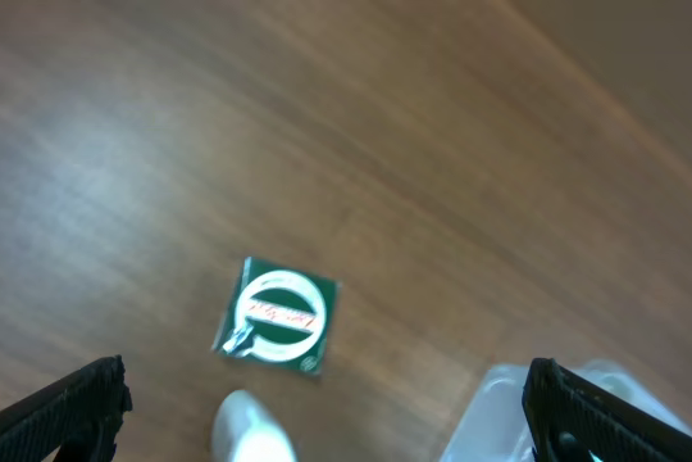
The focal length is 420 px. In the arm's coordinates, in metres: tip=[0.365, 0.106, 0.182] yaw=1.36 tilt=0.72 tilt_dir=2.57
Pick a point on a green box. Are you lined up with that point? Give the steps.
Green box: pixel (273, 329)
Going straight down, the gripper lands at: (241, 340)
Error right in the picture: about 0.019 m
Error up in the picture: about 0.007 m
Picture right, in the arm's axes = (cos(yaw), sin(yaw)) = (cos(1.36), sin(1.36)) = (0.209, 0.978)
Picture up, in the arm's axes = (-sin(yaw), cos(yaw)) = (-0.978, 0.209)
Move = error right * picture right + error up * picture up = 0.019 * (0.209, 0.978) + 0.007 * (-0.978, 0.209) = (-0.003, 0.020) m
New position = tip + move = (0.365, 0.106) + (-0.003, 0.020) = (0.362, 0.126) m
Distance to move = sqrt((-0.003)^2 + 0.020^2) = 0.02022 m
Lined up (within 0.02 m)? 0.02022 >= 0.02, so no
